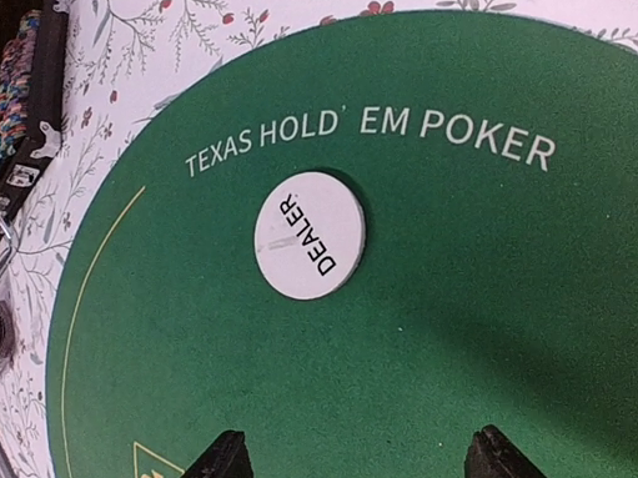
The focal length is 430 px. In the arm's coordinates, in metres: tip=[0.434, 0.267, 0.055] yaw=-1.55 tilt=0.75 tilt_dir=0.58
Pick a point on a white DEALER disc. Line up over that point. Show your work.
White DEALER disc: pixel (310, 222)
Spot straight below the gripper: (416, 411)
Offset right in the image: about -0.037 m
Offset up in the image: about 0.067 m
Image right, in the arm's axes = (cos(yaw), sin(yaw)) = (cos(-1.55), sin(-1.55)) = (0.021, -1.000)
Image up, in the arm's axes = (-sin(yaw), cos(yaw)) = (1.000, 0.021)
Move = offset right * image right + offset up * image up = -0.037 * (0.021, -1.000) + 0.067 * (1.000, 0.021) = (0.066, 0.038) m
New position = tip + move = (0.434, 0.267) + (0.066, 0.038) = (0.500, 0.305) m
Length of the move = sqrt(0.066^2 + 0.038^2) = 0.076 m
Lined up before moving (within 0.02 m)? 0.076 >= 0.02, so no
